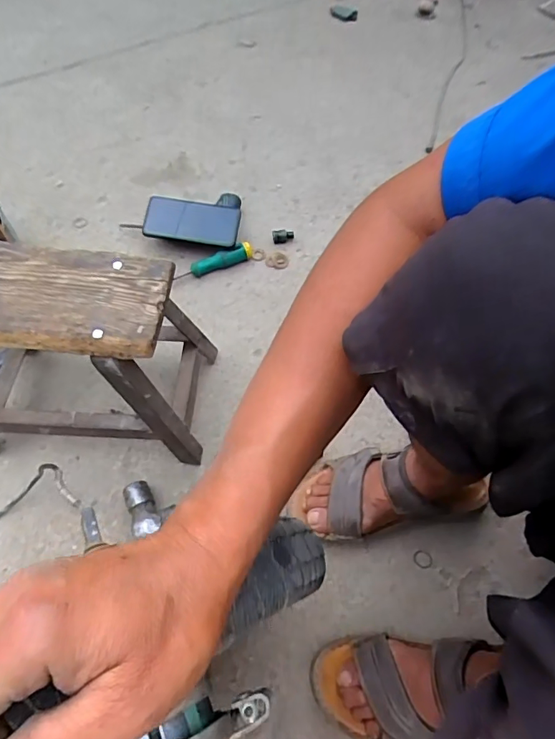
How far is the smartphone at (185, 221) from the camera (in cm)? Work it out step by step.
Edges: (146, 209), (240, 224)
Real size across the view ≈ 15.3 cm
Size in the image = √((240 − 146)² + (224 − 209)²) = 95 px
Focal length ≈ 480 px
Distance = focal length × real size ÷ size in the image = 480 × 15.3 ÷ 95 = 77.3 cm
